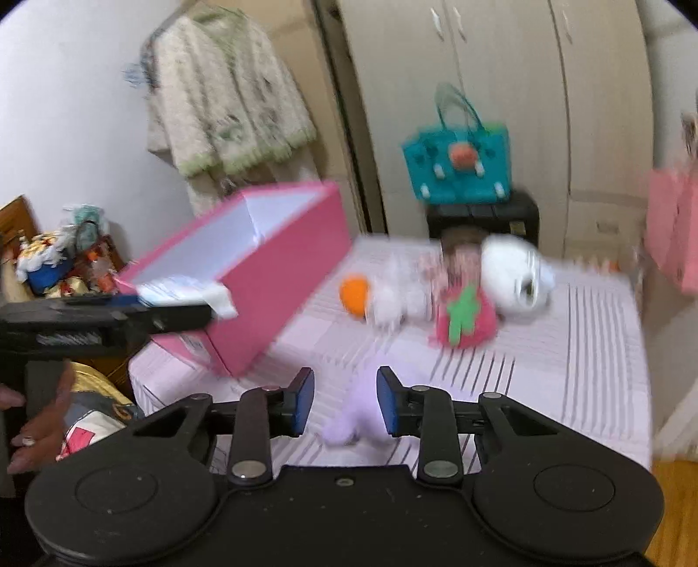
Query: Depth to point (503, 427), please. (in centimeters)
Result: The camera is 7.1 cm from point (503, 427).
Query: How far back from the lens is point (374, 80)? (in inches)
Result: I'd estimate 35.7 in.
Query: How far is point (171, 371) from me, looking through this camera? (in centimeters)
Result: Approximately 35.7 cm.
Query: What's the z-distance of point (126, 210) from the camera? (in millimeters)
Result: Maybe 1227 mm.
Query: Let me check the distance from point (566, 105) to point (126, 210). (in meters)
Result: Somewhere around 1.801 m.
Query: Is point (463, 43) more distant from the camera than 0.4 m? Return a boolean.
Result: true
